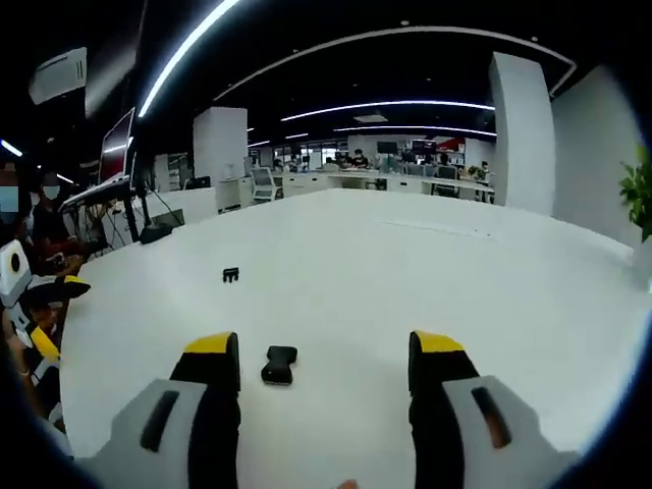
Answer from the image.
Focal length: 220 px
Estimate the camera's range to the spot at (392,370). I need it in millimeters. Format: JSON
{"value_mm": 120}
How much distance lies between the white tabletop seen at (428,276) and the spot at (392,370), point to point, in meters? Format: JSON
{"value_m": 0.141}
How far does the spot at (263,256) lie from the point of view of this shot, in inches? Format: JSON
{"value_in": 11.9}
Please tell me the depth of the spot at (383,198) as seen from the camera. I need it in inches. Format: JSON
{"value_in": 30.4}
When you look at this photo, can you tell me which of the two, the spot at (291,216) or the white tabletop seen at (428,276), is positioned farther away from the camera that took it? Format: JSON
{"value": "spot at (291,216)"}
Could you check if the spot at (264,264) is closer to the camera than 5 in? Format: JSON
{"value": false}
